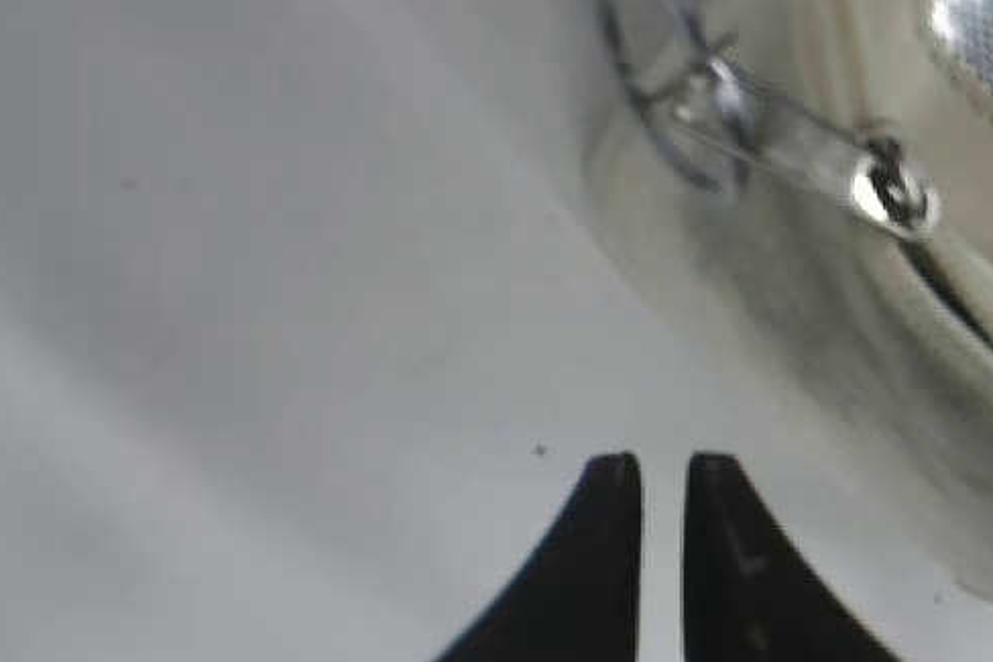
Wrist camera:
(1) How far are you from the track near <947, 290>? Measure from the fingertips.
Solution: 5 cm
